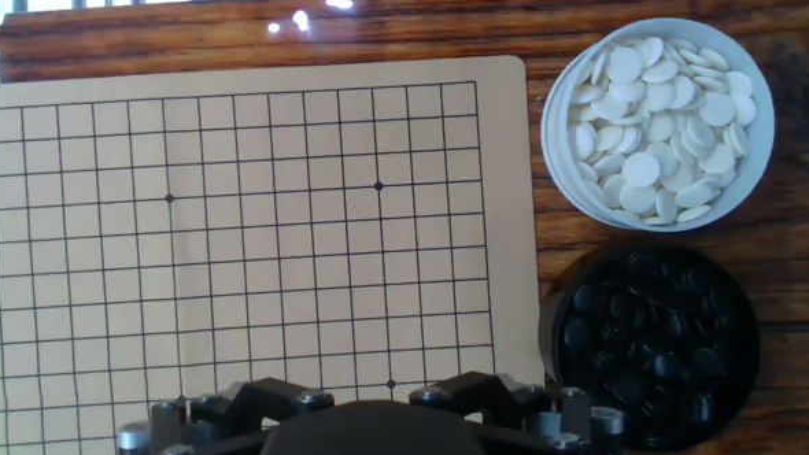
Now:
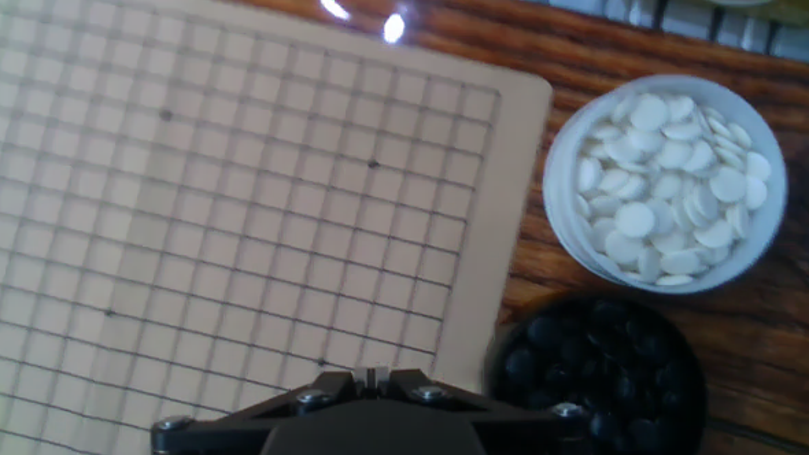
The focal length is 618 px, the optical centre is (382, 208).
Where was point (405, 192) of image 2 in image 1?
[418, 203]
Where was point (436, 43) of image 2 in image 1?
[401, 51]
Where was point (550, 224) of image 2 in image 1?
[561, 191]
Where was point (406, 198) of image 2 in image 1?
[421, 208]
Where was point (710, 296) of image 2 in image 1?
[730, 216]
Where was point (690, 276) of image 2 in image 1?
[706, 204]
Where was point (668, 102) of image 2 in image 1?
[639, 49]
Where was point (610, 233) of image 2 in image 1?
[622, 189]
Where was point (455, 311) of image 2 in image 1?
[498, 300]
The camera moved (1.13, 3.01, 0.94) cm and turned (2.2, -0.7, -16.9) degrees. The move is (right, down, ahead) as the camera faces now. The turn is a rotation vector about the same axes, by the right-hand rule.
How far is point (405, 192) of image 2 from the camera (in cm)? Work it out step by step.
Match in image 1: (418, 203)
Lens distortion: small
Without the rotation = (418, 203) rotated by (-2.2, 0.7, 16.9) degrees = (422, 238)
Parallax in y = 238 - 192 = 46 px
Pixels from centre = 238 - 208 = 30 px
Depth = (focal length * move down - pixels from centre * move ahead) / parallax = (618 * 3.01 - 30 * 0.94) / 46 = (1860.18 - 28.2) / 46 = 1831.98 / 46 = 39.8 cm
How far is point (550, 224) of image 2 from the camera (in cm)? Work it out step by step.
Match in image 1: (561, 191)
Lens distortion: small
Without the rotation = (561, 191) rotated by (-2.2, 0.7, 16.9) degrees = (563, 269)
Parallax in y = 269 - 224 = 45 px
Pixels from centre = 269 - 208 = 61 px
Depth = (focal length * move down - pixels from centre * move ahead) / parallax = (618 * 3.01 - 61 * 0.94) / 45 = (1860.18 - 57.34) / 45 = 1802.84 / 45 = 40.1 cm
